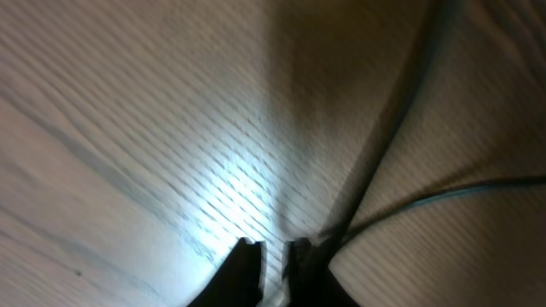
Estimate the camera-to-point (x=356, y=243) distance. 16.8 centimeters
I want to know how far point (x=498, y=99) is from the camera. 13.9 centimeters
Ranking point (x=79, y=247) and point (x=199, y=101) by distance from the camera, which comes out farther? point (x=79, y=247)
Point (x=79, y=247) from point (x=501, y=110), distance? 26.0 centimeters
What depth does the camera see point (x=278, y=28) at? 13.6 centimeters
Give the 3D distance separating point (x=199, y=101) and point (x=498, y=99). 15.3 centimeters
